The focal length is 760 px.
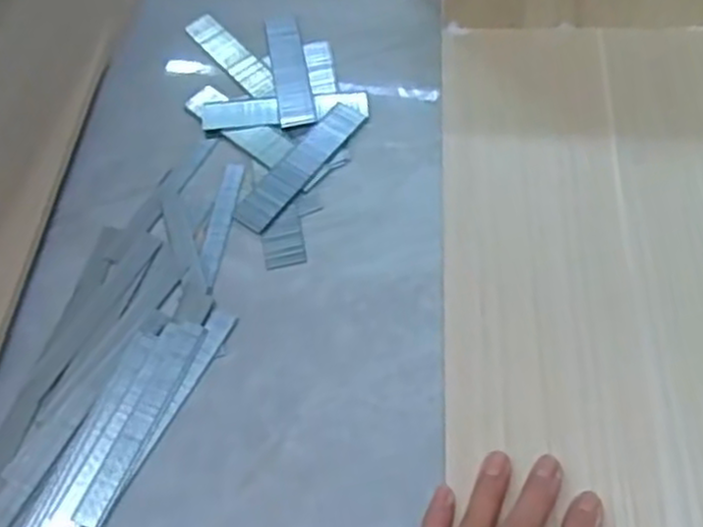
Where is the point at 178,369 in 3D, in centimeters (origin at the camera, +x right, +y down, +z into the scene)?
(-9.4, 5.8, 42.4)

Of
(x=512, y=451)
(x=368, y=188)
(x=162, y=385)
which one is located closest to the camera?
(x=512, y=451)

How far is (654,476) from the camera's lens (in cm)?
36.4

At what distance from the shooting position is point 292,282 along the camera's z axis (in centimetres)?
44.8

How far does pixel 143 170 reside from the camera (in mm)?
503

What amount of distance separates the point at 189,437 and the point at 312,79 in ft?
0.849

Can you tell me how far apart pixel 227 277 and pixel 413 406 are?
13.6 cm

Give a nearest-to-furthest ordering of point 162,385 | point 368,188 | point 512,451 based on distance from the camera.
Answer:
point 512,451 → point 162,385 → point 368,188

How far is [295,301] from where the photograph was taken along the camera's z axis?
442 millimetres

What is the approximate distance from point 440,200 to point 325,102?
0.379ft

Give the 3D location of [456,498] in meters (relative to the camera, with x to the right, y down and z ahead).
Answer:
(0.052, 0.116, 0.367)

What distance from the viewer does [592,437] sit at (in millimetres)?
377

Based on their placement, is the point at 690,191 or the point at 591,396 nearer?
the point at 591,396

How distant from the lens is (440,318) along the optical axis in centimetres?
42.5

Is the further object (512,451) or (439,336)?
(439,336)

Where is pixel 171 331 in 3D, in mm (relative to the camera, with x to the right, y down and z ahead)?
(-100, 39, 435)

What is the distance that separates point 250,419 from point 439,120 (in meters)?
0.224

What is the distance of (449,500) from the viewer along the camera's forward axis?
0.363 metres

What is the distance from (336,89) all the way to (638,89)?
202 mm

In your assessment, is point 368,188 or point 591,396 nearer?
point 591,396

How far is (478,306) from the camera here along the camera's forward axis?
422 millimetres

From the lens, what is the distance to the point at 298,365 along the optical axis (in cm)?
42.2

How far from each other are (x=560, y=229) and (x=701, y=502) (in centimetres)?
16.9
